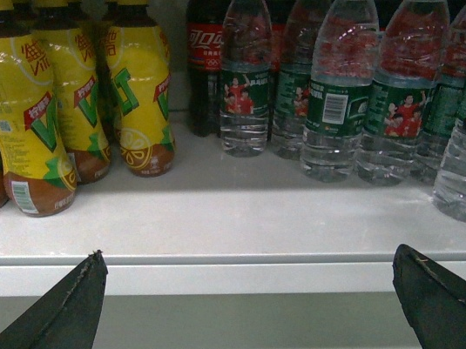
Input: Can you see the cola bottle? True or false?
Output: True.
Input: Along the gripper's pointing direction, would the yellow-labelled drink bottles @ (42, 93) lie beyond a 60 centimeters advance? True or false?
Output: False.
